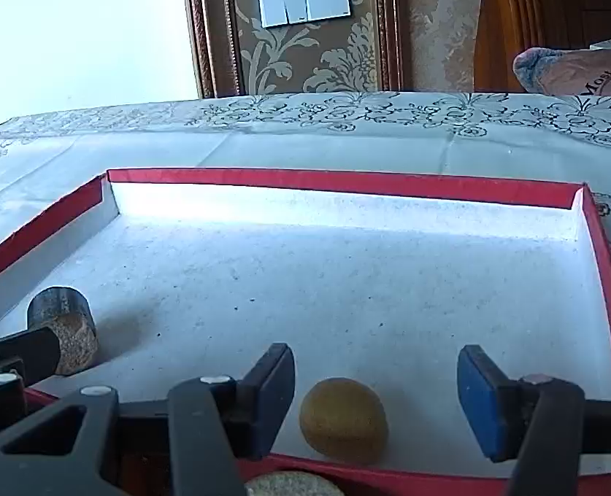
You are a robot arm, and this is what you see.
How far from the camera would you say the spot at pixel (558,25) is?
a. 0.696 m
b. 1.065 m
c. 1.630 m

b

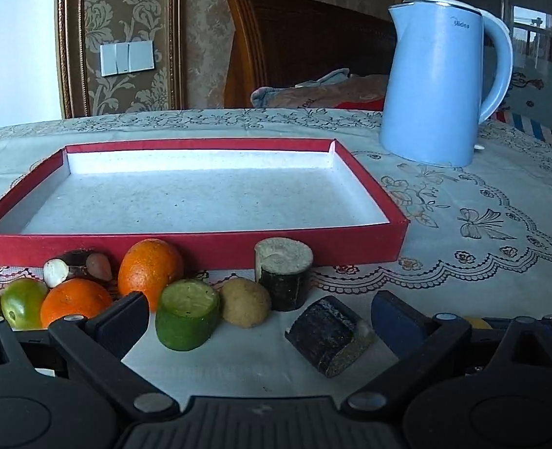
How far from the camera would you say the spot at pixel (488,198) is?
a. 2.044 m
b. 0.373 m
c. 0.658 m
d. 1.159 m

b

